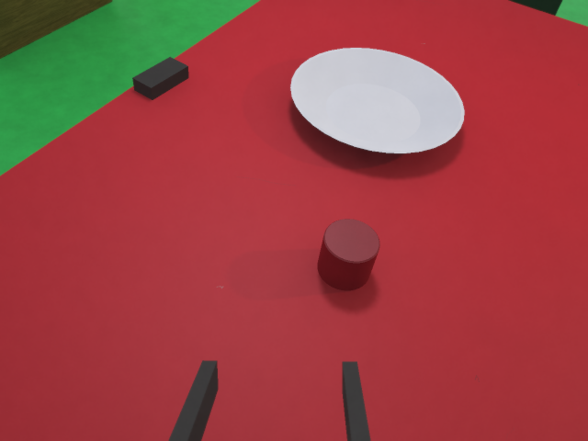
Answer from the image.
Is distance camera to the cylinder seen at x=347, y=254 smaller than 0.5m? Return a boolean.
true
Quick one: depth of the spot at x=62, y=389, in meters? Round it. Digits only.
0.30
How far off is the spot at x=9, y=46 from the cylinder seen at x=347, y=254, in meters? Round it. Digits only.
2.07
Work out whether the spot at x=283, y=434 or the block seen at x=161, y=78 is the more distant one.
block seen at x=161, y=78
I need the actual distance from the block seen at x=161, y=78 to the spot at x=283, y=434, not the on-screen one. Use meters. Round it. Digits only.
0.33
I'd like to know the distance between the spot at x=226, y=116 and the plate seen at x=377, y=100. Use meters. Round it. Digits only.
0.15
